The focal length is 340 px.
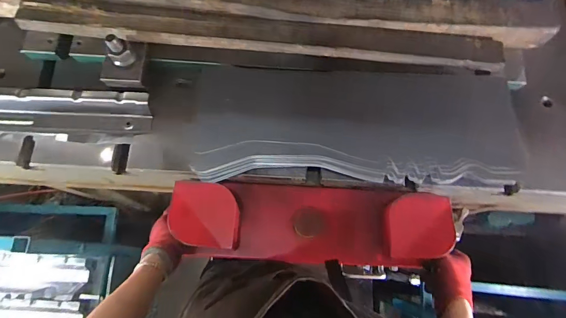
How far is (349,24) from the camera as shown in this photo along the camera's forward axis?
2.300ft

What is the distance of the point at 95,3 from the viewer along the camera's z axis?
0.69 meters

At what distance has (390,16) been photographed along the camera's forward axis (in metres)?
0.70

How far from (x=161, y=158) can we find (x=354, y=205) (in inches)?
16.53

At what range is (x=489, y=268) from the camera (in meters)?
1.68

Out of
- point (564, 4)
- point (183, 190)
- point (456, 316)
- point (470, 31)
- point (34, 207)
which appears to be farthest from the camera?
point (34, 207)

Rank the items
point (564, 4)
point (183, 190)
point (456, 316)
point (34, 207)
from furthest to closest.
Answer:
point (34, 207), point (564, 4), point (183, 190), point (456, 316)

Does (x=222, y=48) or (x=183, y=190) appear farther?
(x=222, y=48)

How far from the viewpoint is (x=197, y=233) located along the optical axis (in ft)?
2.00

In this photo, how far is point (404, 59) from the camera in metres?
0.70

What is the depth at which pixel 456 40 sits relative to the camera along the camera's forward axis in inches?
27.64

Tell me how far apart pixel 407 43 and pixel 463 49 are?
110 millimetres

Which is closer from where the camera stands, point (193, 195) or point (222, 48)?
point (193, 195)

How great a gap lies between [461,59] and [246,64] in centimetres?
43.8

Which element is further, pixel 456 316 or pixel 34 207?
pixel 34 207

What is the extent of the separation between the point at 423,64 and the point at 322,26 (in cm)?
22.0

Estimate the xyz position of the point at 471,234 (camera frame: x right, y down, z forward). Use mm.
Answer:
(943, 377, 1718)

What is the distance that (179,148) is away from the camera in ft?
2.41

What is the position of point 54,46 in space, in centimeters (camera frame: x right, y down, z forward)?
(-50.4, -24.9, 75.6)

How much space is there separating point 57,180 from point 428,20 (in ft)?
3.35

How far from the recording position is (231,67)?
27.90 inches

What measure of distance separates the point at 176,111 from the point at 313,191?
0.33 meters

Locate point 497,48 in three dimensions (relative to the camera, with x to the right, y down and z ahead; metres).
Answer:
(0.429, -0.221, 0.685)
